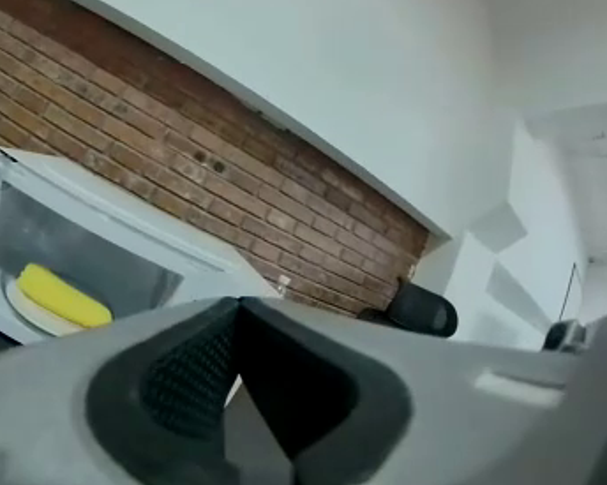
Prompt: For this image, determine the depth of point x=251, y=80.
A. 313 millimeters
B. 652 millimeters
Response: B

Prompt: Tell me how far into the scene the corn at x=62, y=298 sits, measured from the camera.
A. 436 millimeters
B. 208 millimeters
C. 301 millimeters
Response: C

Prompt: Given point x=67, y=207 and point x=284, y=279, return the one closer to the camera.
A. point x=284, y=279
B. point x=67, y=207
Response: B

